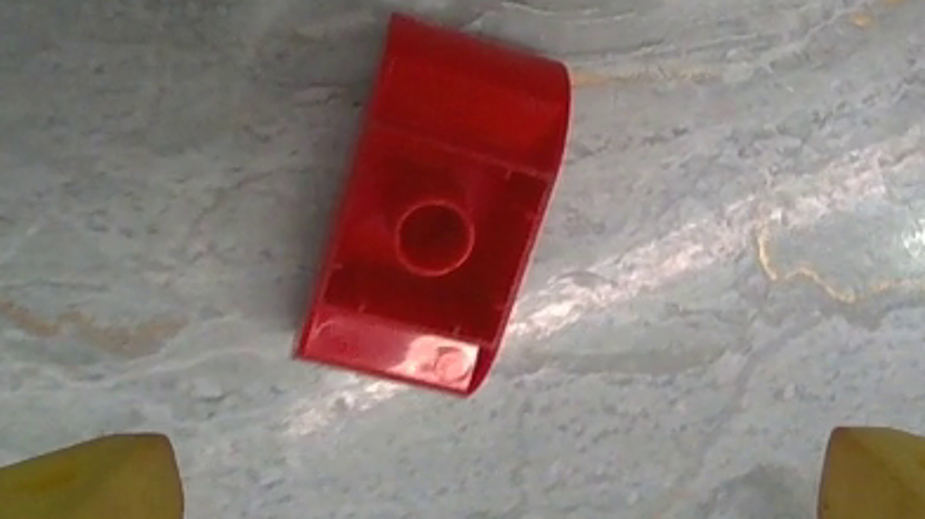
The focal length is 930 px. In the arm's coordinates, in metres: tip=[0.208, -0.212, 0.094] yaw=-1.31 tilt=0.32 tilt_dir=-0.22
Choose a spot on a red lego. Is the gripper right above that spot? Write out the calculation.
Red lego: at (463, 128)
Where the gripper would land: (440, 291)
Offset right in the picture ≈ 0.003 m
Offset up in the picture ≈ 0.027 m
Picture right, in the arm's axes = (cos(yaw), sin(yaw)) = (cos(-1.31), sin(-1.31)) = (0.258, -0.966)
Picture up, in the arm's axes = (-sin(yaw), cos(yaw)) = (0.966, 0.258)
Move = offset right * picture right + offset up * picture up = 0.003 * (0.258, -0.966) + 0.027 * (0.966, 0.258) = (0.027, 0.004) m
Goal = tip + move = (0.208, -0.212) + (0.027, 0.004) = (0.235, -0.208) m
Length of the move = sqrt(0.027^2 + 0.004^2) = 0.027 m
Lined up (within 0.02 m)? 0.027 >= 0.02, so no
